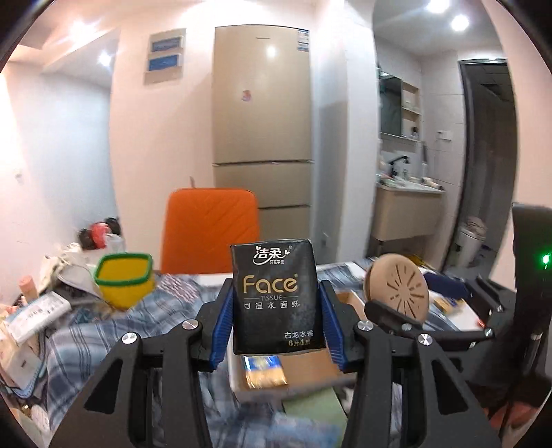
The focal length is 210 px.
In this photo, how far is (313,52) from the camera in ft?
4.099

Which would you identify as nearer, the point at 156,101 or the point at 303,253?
the point at 303,253

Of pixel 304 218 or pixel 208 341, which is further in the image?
pixel 304 218

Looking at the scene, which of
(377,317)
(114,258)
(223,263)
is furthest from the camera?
(223,263)

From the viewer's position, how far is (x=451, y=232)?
4.808 feet

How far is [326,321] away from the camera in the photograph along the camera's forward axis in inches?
3.80

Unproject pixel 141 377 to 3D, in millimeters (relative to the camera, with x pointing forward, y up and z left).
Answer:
(50, -52, 47)

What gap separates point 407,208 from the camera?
137.6 cm

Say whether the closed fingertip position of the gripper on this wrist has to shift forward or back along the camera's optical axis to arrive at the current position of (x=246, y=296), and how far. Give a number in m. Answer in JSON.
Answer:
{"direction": "back", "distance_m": 0.022}

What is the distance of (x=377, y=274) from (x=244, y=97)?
1033 millimetres

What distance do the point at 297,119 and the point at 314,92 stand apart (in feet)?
2.284

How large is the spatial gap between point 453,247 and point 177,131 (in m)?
2.660

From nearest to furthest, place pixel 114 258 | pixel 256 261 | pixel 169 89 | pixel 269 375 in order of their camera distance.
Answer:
1. pixel 256 261
2. pixel 269 375
3. pixel 114 258
4. pixel 169 89

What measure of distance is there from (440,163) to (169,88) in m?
2.436

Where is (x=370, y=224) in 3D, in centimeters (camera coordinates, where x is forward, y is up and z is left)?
(138.2, 4.1, -66.5)

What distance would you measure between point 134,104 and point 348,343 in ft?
6.024

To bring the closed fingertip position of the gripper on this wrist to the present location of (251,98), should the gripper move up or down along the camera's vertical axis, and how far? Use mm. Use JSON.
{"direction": "up", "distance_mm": 688}

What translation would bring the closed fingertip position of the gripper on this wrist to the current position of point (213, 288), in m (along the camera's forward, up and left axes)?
(0.324, -0.099, 0.139)

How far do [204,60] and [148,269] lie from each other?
61.41 inches

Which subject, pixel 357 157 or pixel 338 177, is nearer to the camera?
pixel 357 157

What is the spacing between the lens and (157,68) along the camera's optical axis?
42.04 inches

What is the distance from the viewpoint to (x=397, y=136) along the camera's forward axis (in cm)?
155.9

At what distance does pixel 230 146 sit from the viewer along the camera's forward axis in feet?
3.203

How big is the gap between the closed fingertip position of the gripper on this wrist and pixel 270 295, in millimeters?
22

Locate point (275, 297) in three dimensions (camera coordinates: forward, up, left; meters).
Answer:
(0.109, -0.036, 0.000)

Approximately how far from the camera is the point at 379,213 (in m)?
1.417

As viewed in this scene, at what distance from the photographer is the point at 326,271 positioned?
543 mm
